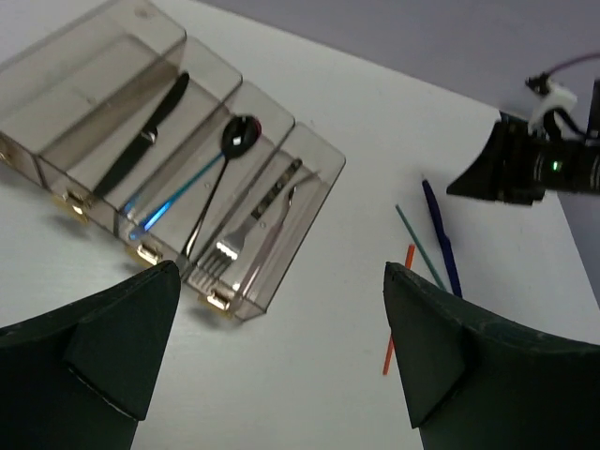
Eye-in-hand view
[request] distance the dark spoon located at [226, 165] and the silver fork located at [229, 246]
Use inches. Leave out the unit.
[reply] 4.1
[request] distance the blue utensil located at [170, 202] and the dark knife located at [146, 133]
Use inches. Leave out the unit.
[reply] 3.4
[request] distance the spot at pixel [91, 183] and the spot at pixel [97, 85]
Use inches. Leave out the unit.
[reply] 4.9
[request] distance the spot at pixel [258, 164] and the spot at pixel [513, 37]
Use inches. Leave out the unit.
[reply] 20.1
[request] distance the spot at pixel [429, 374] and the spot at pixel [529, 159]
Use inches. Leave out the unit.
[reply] 16.7
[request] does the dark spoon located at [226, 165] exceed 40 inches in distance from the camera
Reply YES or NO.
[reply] NO
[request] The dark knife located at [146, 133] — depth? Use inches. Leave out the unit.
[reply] 16.4
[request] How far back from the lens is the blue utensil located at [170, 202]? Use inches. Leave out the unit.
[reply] 15.8
